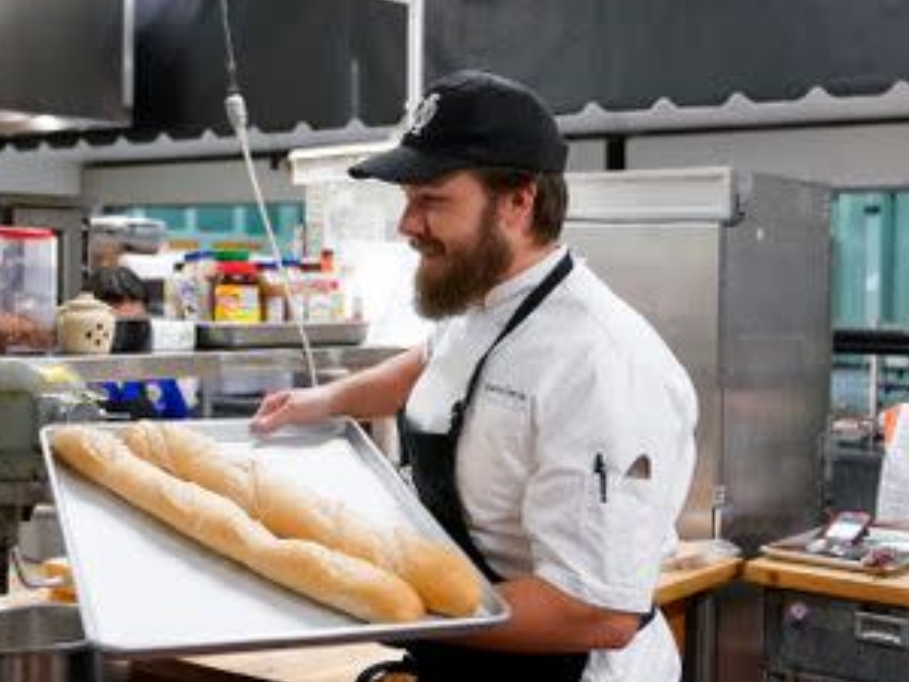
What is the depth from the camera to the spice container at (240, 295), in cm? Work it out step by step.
Opposite edges: (236, 260), (236, 323)
Physical size across the line of sight: about 13.6 cm
Size in the image = 323 - 260 = 63 px
Focal length: about 1440 px
Depth = focal length * physical size / size in the image = 1440 * 13.6 / 63 = 310.9 cm
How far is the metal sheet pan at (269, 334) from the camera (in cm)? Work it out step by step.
Opposite edges: (195, 335), (365, 334)
Physical size across the line of sight: about 36.5 cm
Size in the image = sqrt((365 - 195)^2 + (335 - 334)^2) = 170 px
Depth = focal length * physical size / size in the image = 1440 * 36.5 / 170 = 309.2 cm
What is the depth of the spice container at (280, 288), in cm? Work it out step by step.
Opposite edges: (274, 262), (285, 322)
Physical size across the line of sight: about 14.0 cm
Size in the image = sqrt((285 - 274)^2 + (322 - 262)^2) = 61 px
Depth = focal length * physical size / size in the image = 1440 * 14.0 / 61 = 330.5 cm
